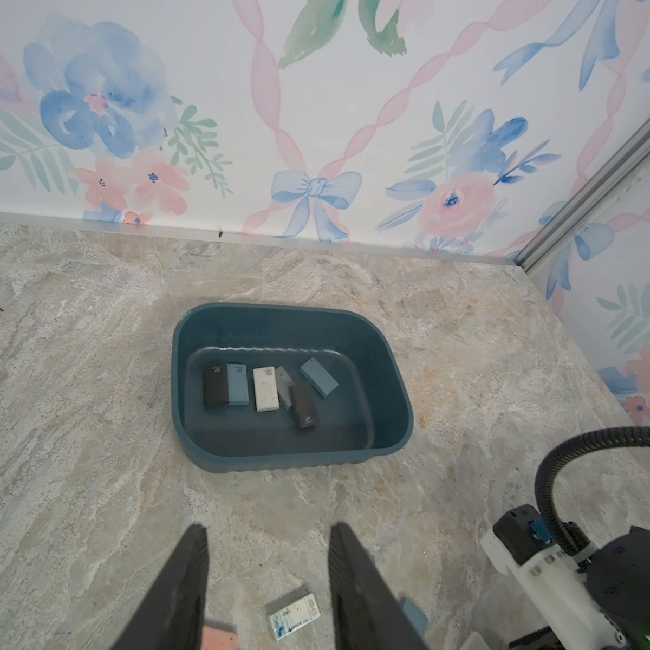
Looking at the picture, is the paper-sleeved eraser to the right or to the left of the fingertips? right
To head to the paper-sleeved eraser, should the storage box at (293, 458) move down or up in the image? down
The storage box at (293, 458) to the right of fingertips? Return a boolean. true
